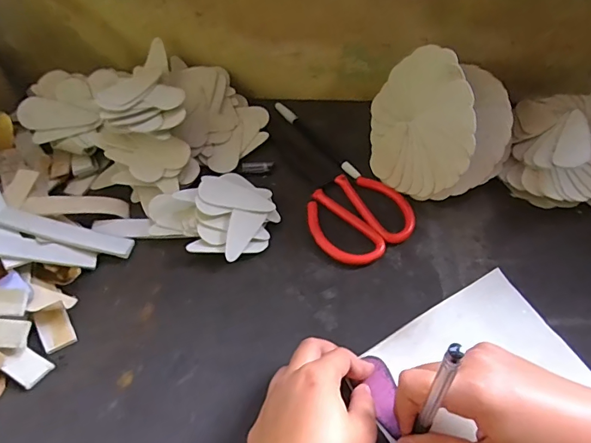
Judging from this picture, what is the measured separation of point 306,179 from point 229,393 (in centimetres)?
22.2

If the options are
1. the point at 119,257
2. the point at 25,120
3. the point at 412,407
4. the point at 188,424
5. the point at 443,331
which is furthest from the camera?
the point at 25,120

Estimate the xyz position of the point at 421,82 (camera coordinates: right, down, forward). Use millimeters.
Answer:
(118, -130, 395)

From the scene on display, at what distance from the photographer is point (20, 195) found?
412 millimetres

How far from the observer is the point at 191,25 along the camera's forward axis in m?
0.470

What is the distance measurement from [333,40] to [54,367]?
398 millimetres

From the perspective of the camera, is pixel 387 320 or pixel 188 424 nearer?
pixel 188 424

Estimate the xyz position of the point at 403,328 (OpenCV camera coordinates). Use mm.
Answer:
(89, 88, 349)

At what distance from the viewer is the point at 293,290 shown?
376 millimetres

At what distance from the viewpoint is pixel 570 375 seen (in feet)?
1.060

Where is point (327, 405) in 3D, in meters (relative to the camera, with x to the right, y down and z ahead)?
(0.019, 0.108, 0.253)

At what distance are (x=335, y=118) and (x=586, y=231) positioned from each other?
28.7 centimetres

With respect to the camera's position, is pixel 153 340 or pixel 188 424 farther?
pixel 153 340

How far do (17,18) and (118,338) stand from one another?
14.55 inches

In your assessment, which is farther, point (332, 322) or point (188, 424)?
point (332, 322)

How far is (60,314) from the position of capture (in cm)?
36.4

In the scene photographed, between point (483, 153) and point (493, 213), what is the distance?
6.2 centimetres

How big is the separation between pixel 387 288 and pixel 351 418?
13.6 cm

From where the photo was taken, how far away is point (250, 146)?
0.473 metres

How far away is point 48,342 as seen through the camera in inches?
13.83

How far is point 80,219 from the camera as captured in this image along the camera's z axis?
41.9 centimetres

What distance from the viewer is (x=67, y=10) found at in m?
0.470

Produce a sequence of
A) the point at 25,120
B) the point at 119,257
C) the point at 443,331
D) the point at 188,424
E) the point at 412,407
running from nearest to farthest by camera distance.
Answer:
the point at 412,407
the point at 188,424
the point at 443,331
the point at 119,257
the point at 25,120
